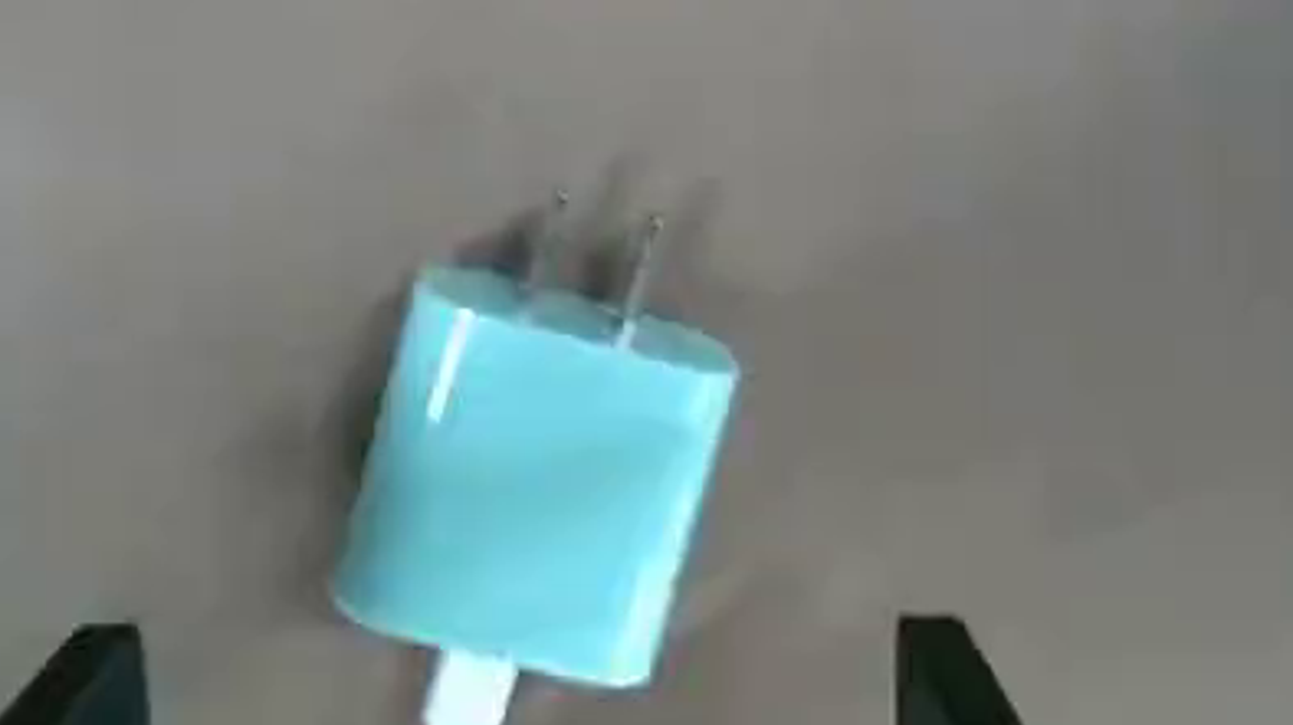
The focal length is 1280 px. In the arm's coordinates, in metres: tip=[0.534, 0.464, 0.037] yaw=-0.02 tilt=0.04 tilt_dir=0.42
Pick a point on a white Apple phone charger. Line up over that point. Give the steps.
White Apple phone charger: pixel (533, 467)
Spot straight below the gripper: (532, 617)
Offset right in the image ≈ 0.000 m
Offset up in the image ≈ 0.020 m
Image right, in the arm's axes = (cos(yaw), sin(yaw)) = (cos(-0.02), sin(-0.02)) = (1.000, -0.020)
Image up, in the arm's axes = (-sin(yaw), cos(yaw)) = (0.020, 1.000)
Move = offset right × image right + offset up × image up = 0.000 × (1.000, -0.020) + 0.020 × (0.020, 1.000) = (0.000, 0.020) m
Target = tip + move = (0.534, 0.464) + (0.000, 0.020) = (0.534, 0.484) m
Distance to move = √(0.000² + 0.020²) = 0.02000 m
Lined up before the move (within 0.02 m)? 0.02000 ≥ 0.02, so no
